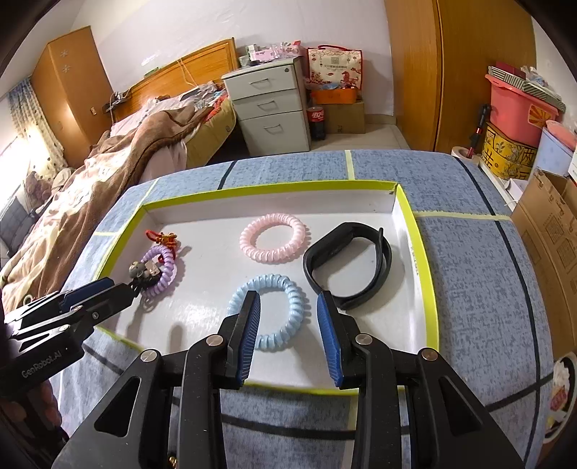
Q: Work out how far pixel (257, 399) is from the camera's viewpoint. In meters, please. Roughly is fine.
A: 0.11 meters
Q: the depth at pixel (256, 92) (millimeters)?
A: 973 millimeters
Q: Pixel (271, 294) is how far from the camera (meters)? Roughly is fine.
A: 0.15 meters
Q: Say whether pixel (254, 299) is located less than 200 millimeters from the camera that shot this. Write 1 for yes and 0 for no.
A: 1
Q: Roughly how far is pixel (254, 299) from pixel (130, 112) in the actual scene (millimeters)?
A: 2354 millimeters
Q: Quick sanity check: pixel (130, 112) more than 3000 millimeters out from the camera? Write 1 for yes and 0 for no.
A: 0
